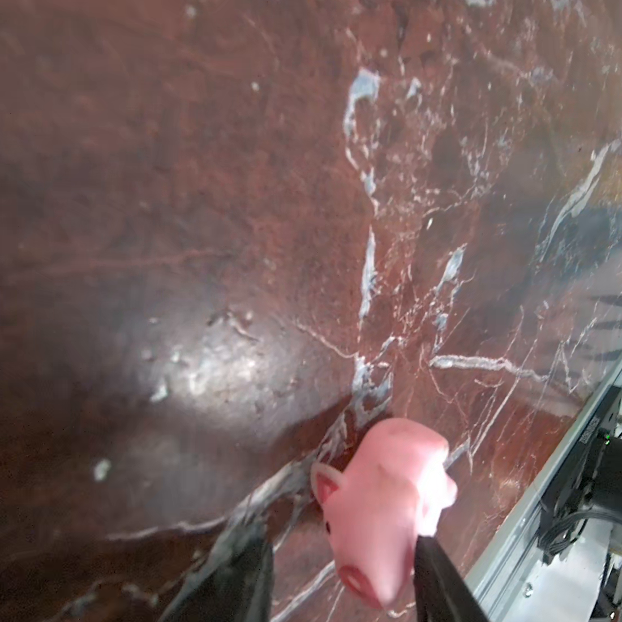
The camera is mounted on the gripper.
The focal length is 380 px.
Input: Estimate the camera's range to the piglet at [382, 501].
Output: 9.1 centimetres.
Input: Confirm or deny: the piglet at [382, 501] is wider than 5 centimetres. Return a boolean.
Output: False
